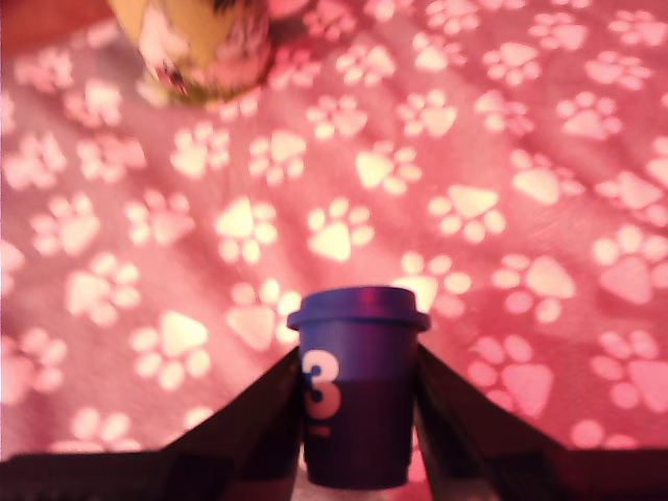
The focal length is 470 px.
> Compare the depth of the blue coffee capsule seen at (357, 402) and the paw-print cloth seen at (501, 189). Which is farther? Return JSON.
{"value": "paw-print cloth"}
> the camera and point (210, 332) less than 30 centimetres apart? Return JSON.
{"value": true}
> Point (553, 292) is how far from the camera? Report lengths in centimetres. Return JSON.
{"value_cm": 19.9}
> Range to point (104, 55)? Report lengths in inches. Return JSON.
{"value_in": 11.0}
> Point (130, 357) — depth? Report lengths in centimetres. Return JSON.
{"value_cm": 19.6}
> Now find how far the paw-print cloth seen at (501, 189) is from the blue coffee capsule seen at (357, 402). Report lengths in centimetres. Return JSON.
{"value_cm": 15.9}
